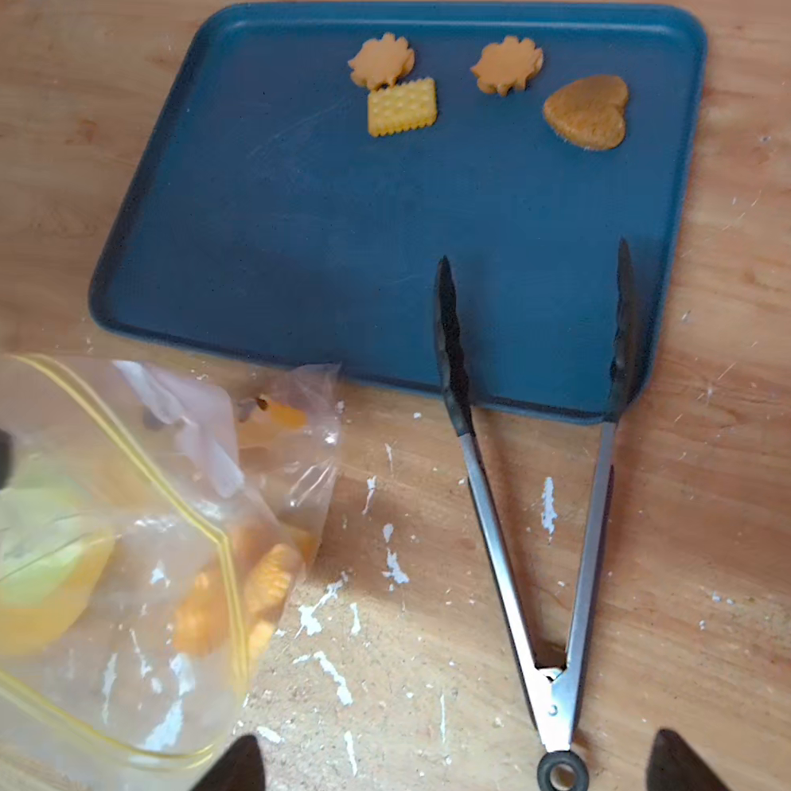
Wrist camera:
**Which of the yellow rectangle or the brown heart would a right-to-left scan of the image pass over second?**
The yellow rectangle

**Answer false or true: in the wrist camera view, the gripper is to the left of the brown heart.**
True

